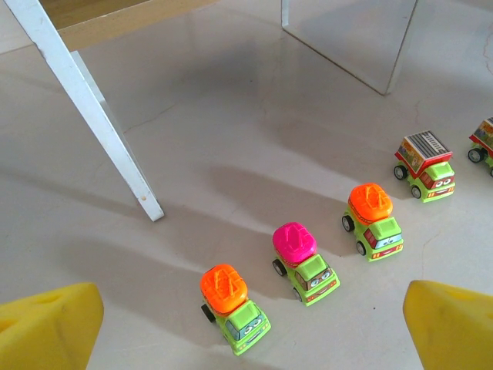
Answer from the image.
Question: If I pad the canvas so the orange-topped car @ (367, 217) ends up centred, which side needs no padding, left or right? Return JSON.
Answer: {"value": "left"}

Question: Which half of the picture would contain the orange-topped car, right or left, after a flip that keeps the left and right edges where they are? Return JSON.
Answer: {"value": "right"}

